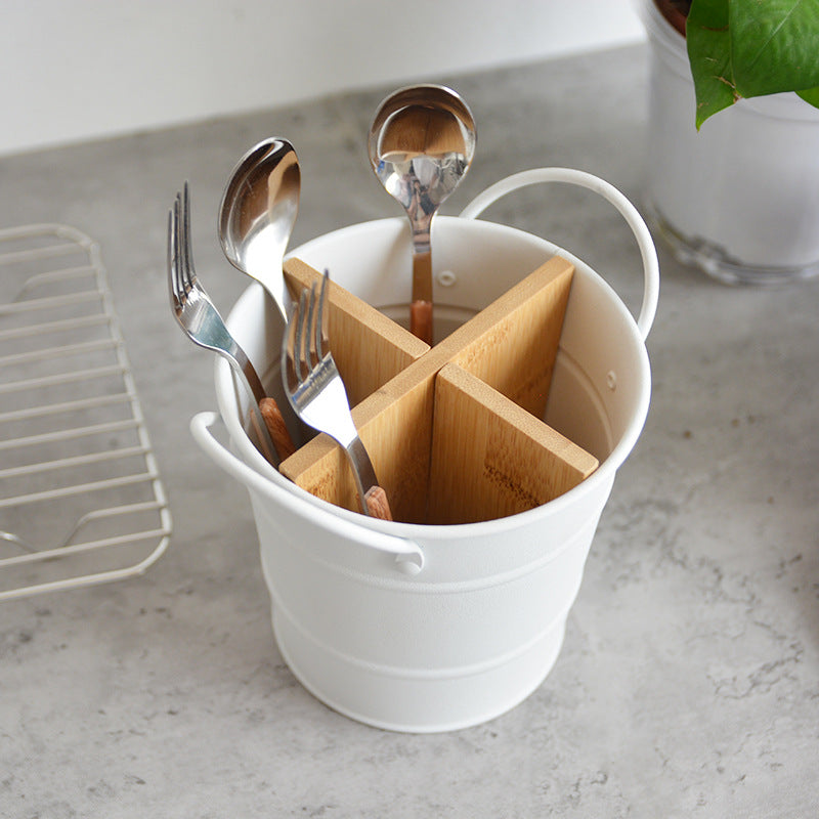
which one is more distant the bucket rim or the stainless steel spoon at column 421, row 171
Format: JSON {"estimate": "stainless steel spoon"}
Of the spot at pixel column 172, row 613 and the white metal bucket, which is a longer way from the camera? Format: JSON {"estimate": "spot at pixel column 172, row 613"}
Kindly provide the distance between the bucket rim at column 435, row 530 and the bucket base at column 416, row 687. Measure in cm. Format: JSON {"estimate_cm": 11.6}
Say how far the stainless steel spoon at column 421, row 171 is from the spot at pixel column 137, row 595. Measure in cm. Format: JSON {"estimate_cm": 22.4}
Give me the range from the camera to the stainless steel fork at column 207, row 315. Measure in cm. Format: JSON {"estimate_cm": 54.3}
For this image, determine the depth of the bucket base. Measure in cm. Format: JSON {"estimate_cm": 59.8}
